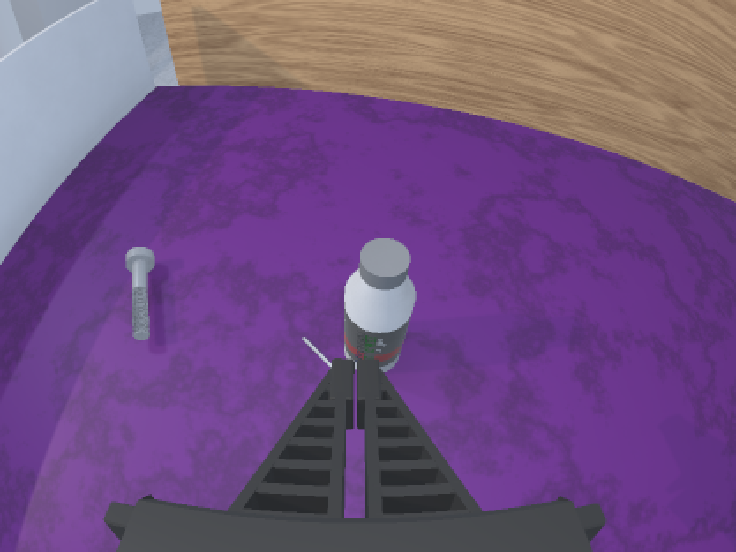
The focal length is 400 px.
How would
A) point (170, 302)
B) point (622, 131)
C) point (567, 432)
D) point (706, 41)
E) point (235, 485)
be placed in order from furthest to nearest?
1. point (622, 131)
2. point (706, 41)
3. point (170, 302)
4. point (567, 432)
5. point (235, 485)

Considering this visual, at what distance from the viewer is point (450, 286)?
378mm

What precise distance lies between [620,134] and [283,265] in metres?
0.655

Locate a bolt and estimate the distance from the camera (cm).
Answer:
[138, 265], 34.6 cm

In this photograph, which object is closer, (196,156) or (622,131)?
(196,156)

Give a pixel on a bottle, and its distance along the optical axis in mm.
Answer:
[378, 304], 243 mm

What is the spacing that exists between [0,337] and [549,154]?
762mm

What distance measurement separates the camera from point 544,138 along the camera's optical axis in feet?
1.826

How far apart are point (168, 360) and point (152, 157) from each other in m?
0.322

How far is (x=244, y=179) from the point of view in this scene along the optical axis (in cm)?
45.8

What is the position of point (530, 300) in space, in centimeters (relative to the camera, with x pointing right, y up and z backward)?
(16.2, -2.4, -37.3)

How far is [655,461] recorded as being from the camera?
0.273 metres

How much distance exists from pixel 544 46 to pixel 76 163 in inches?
30.42

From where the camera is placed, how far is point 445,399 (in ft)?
1.019

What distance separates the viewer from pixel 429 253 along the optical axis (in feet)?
1.318

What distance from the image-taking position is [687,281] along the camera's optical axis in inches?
15.91

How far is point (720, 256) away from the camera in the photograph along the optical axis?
43.9 cm

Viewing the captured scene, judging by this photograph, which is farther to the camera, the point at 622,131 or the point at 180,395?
the point at 622,131

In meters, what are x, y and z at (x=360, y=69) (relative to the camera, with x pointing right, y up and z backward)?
(-0.011, 0.365, -0.636)
